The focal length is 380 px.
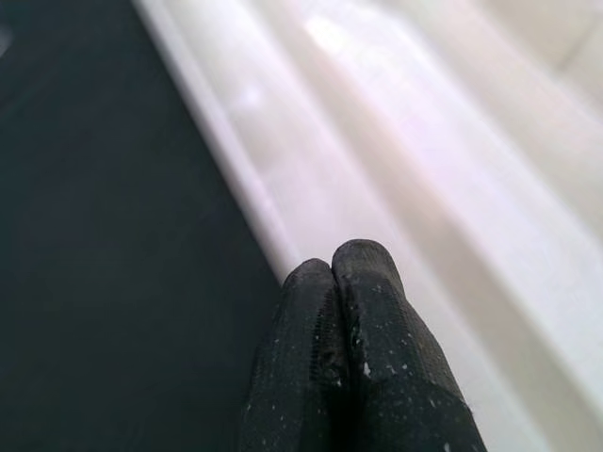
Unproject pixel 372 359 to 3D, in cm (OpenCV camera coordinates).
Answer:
(1.1, 2.1, 6.0)

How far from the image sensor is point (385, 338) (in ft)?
0.201

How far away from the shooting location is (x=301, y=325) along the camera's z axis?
6.4 centimetres

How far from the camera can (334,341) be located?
63 millimetres

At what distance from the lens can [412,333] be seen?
6.3 centimetres

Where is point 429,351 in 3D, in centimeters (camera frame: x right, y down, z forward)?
(2.1, 2.1, 6.1)

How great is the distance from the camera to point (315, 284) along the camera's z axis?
0.074 meters

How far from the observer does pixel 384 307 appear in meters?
0.066

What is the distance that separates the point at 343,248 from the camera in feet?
0.308

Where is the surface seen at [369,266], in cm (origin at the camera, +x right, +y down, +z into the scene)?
(1.4, 0.9, 7.8)

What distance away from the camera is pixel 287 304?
0.071 metres

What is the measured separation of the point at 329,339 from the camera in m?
0.063
